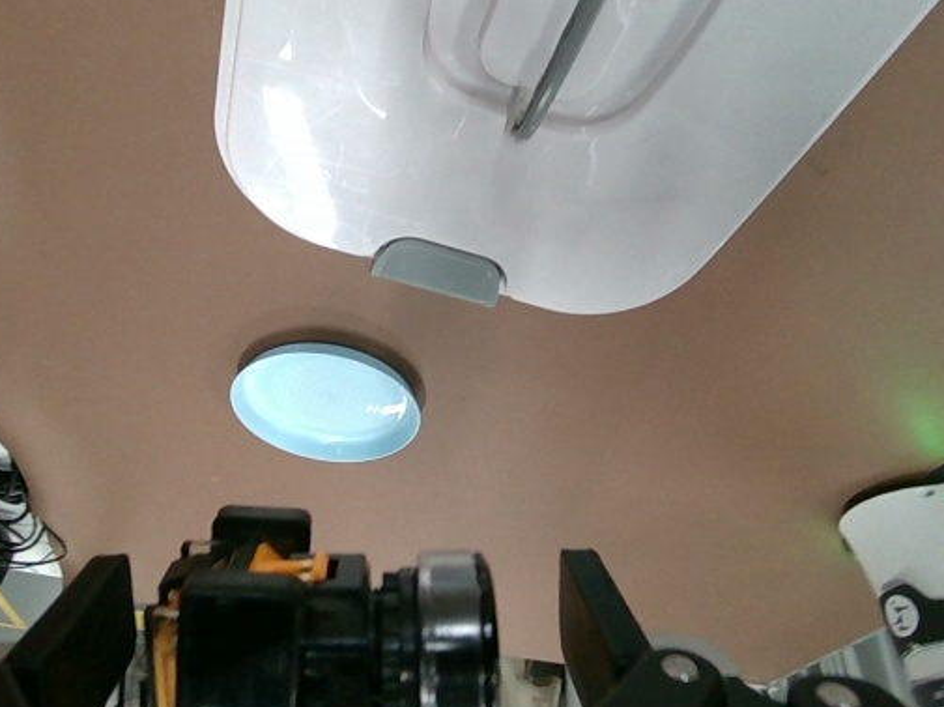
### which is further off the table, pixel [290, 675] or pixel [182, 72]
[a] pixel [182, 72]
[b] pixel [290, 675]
b

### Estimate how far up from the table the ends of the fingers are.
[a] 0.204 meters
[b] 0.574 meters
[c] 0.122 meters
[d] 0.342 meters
d

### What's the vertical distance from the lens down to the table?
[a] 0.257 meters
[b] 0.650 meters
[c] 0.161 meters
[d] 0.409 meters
d

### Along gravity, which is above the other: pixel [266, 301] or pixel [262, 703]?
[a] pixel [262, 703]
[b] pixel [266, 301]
a

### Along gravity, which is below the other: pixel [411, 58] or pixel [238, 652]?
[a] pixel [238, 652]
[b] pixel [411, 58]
b

